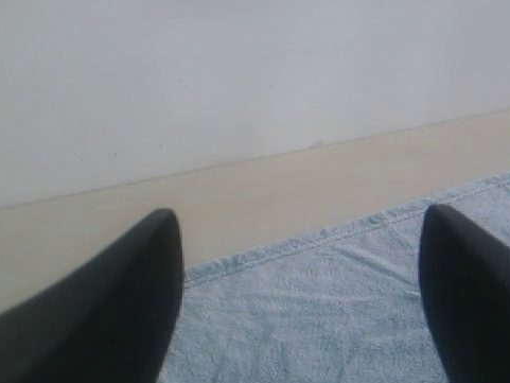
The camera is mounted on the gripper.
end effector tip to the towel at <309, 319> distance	39.5 cm
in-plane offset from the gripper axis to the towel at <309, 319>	right by 0.5 cm, then down by 26.5 cm
